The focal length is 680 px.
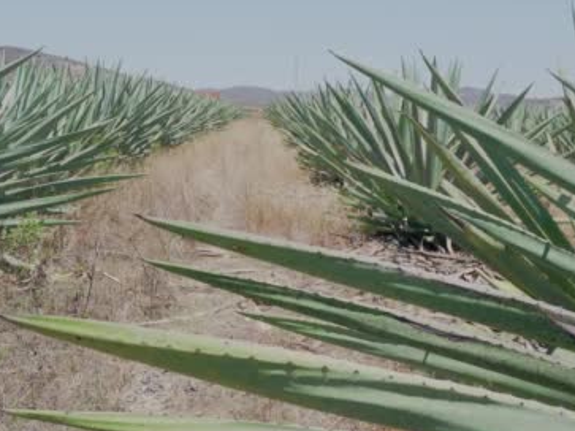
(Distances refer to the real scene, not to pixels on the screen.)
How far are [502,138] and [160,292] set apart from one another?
257cm

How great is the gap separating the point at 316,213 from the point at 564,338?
4.51 m

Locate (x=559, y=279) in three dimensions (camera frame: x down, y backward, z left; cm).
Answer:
(11, -120, -46)

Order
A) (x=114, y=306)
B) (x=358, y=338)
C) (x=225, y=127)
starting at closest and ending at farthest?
(x=358, y=338) < (x=114, y=306) < (x=225, y=127)

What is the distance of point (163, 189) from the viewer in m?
5.94

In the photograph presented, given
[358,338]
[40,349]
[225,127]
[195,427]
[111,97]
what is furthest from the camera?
[225,127]

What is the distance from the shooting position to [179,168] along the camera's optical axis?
7727 mm

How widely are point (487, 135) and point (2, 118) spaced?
9.88 feet

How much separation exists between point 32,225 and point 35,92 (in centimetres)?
223

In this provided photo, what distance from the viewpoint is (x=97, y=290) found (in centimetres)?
314

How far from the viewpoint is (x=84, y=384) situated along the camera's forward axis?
2254 millimetres

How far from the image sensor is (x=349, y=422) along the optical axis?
7.02 feet

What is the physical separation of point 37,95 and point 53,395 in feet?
9.53

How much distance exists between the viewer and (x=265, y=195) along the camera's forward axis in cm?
618

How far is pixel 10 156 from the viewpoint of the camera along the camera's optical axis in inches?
84.2

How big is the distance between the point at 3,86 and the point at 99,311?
282cm

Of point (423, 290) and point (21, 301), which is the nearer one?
point (423, 290)

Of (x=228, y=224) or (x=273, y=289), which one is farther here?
(x=228, y=224)

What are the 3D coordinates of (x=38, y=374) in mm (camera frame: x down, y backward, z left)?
(546, -2264, 852)

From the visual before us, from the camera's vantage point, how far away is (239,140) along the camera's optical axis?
1624 cm

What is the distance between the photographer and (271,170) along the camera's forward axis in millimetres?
9322

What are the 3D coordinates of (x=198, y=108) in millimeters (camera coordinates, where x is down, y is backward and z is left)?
(-2596, -16586, 2160)

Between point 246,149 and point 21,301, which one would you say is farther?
point 246,149
